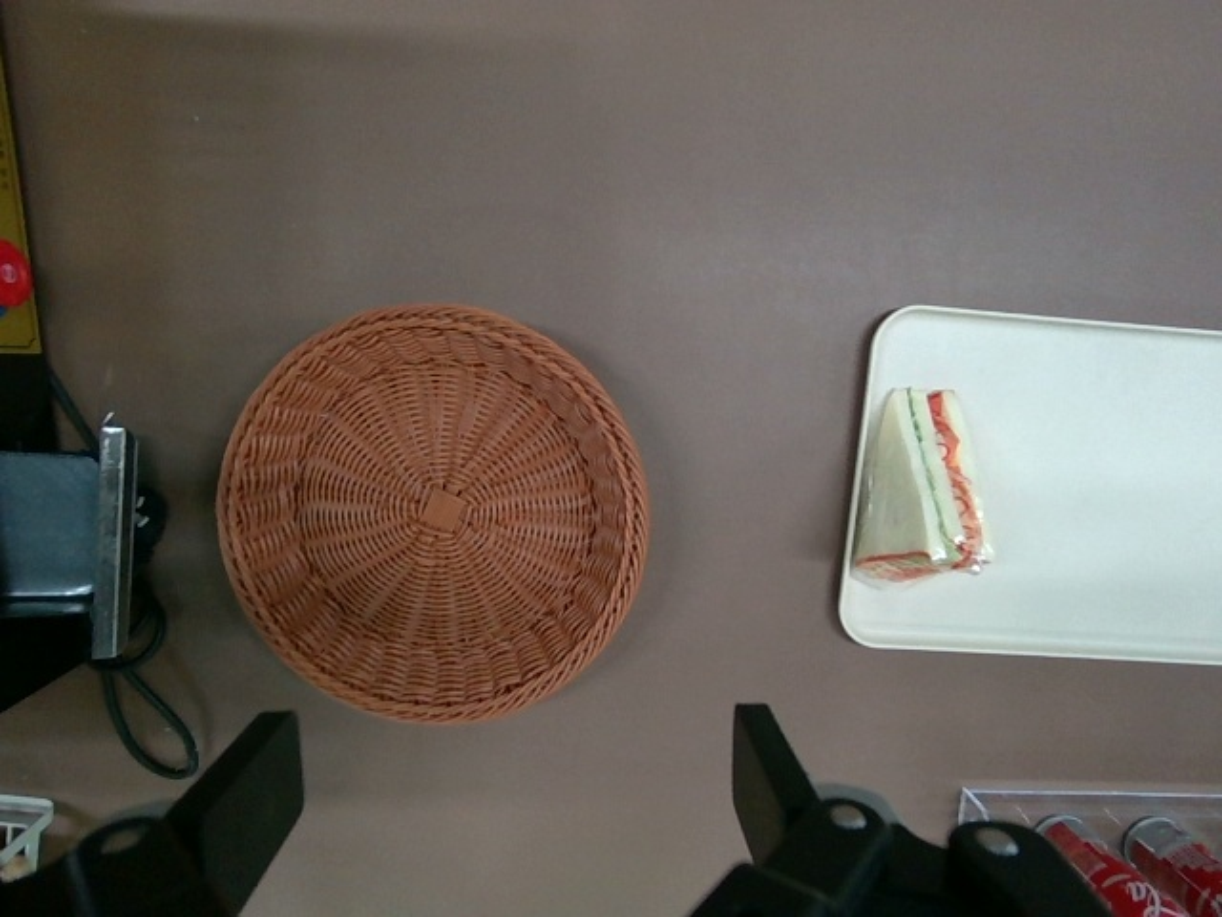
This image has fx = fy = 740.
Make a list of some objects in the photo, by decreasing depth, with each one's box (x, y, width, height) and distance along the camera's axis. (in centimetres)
- white rectangular tray: [840, 306, 382, 359], 57.6 cm
- round wicker basket: [218, 306, 431, 416], 54.5 cm
- wrapped sandwich: [852, 388, 141, 195], 49.3 cm

